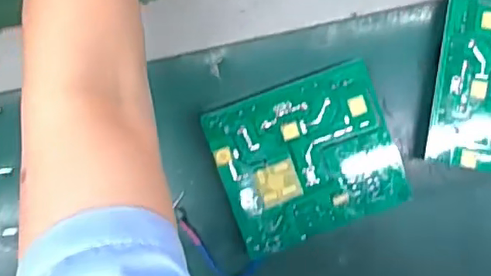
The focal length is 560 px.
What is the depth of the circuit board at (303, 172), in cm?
43.3
